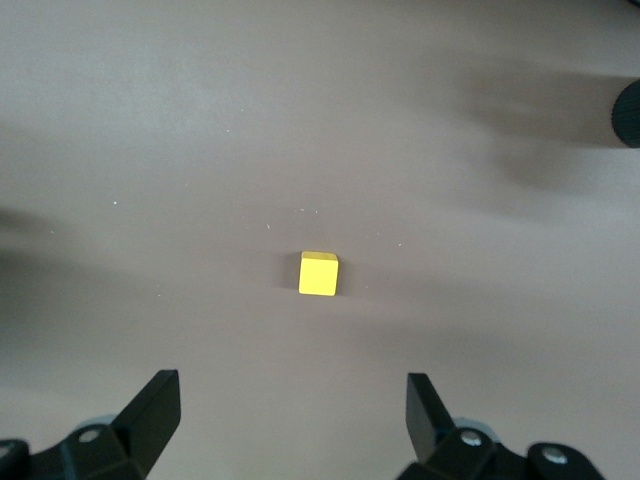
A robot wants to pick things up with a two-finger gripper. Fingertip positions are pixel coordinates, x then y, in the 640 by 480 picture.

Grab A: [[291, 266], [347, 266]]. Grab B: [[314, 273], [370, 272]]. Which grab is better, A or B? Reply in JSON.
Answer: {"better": "A", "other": "finger_hits_object"}

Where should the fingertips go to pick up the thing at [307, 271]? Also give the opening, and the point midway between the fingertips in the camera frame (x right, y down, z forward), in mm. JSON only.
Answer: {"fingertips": [[293, 269], [342, 273]], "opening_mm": 69, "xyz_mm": [-6, 42, 550]}

